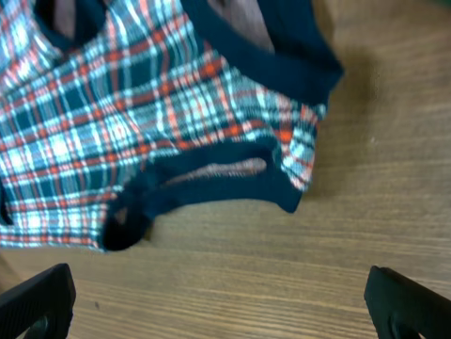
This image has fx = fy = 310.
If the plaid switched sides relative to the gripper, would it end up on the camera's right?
yes
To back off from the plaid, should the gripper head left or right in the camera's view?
right
